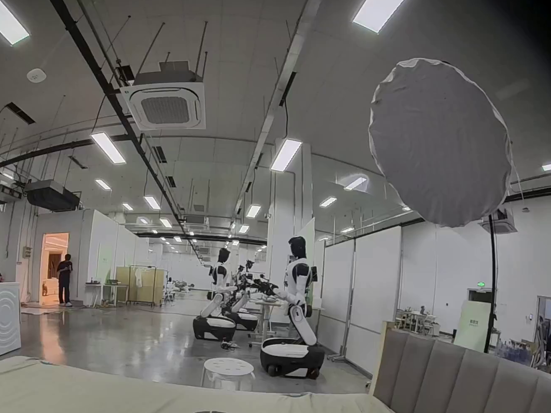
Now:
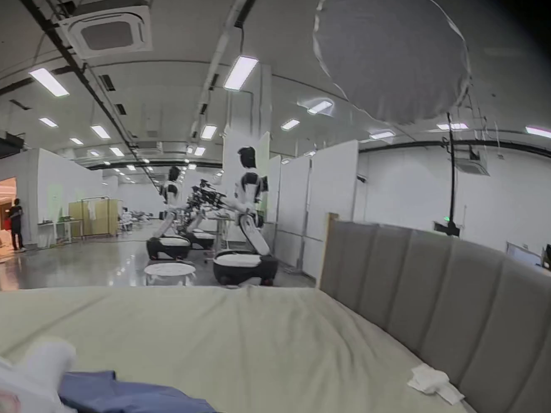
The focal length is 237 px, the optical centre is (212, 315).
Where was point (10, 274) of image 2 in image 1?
[52, 325]
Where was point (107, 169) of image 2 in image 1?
[154, 237]
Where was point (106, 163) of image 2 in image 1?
[154, 231]
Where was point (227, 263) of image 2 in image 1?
[276, 353]
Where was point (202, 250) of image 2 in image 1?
[246, 331]
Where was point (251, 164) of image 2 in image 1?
[302, 255]
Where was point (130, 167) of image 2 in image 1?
[176, 238]
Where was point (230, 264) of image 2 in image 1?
[279, 354]
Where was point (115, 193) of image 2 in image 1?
[160, 261]
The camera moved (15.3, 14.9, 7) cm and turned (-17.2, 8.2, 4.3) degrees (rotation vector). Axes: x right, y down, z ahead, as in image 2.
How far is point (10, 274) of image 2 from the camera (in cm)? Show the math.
Match in image 1: (52, 325)
Lens distortion: too large to triangulate
Depth by eye ≈ 317.8 cm
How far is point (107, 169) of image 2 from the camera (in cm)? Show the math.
Match in image 1: (154, 237)
Lens distortion: too large to triangulate
Depth by eye ≈ 641.0 cm
